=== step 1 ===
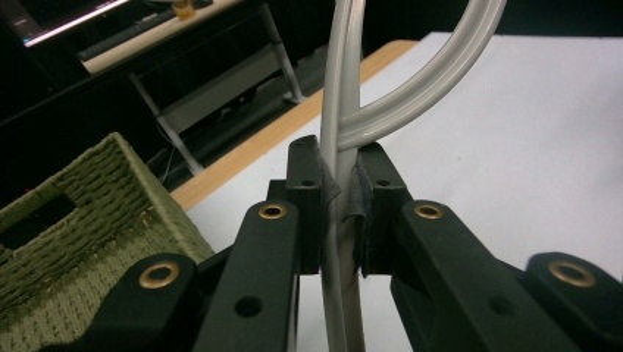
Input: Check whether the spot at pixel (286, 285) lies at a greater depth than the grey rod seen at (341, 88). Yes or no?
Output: No.
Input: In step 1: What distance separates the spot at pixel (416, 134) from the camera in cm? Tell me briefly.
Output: Around 39.0 centimetres.
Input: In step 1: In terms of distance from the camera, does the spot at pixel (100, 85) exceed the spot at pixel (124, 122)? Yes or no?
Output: No.
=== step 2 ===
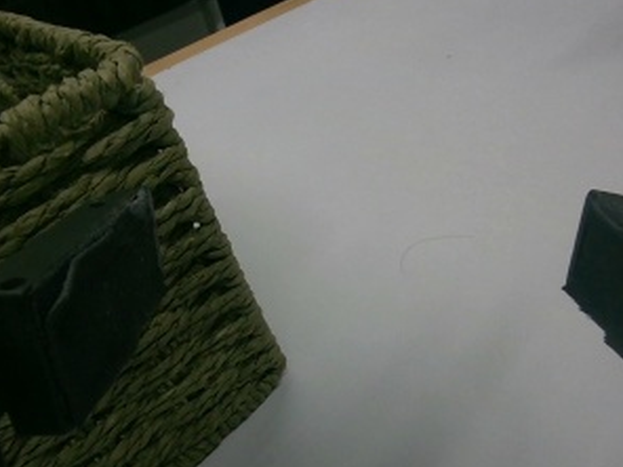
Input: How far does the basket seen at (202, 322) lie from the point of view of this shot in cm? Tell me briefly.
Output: 12.9 centimetres, roughly.
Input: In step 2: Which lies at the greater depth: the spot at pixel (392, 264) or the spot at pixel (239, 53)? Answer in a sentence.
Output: The spot at pixel (239, 53) is the more distant one.
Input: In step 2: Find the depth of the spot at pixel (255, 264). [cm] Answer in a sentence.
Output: That's 21.3 centimetres.
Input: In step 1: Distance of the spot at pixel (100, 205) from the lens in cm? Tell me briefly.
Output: 38.8 centimetres or so.
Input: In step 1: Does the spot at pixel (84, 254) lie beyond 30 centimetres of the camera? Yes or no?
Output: Yes.
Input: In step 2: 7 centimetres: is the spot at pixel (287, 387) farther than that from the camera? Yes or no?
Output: Yes.
